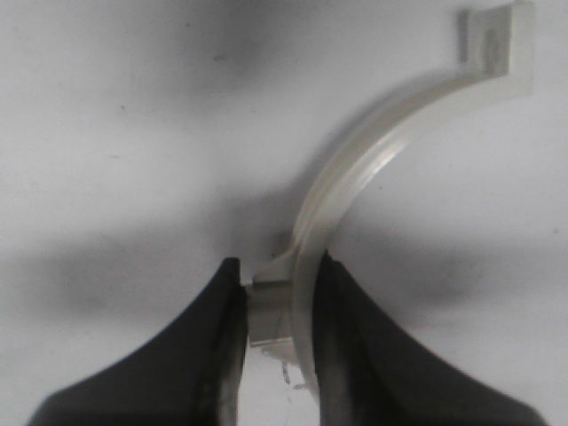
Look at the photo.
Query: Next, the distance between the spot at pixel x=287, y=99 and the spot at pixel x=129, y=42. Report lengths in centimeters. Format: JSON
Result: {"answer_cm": 4.4}
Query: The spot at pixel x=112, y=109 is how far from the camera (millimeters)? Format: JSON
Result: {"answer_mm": 116}
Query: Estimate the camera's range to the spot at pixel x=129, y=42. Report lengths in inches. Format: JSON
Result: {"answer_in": 4.4}
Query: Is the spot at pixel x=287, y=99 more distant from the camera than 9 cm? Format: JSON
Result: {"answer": true}
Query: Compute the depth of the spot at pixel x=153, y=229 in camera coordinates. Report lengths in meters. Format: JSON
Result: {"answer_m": 0.127}
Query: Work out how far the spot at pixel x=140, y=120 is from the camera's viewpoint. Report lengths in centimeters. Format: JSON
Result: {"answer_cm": 11.8}
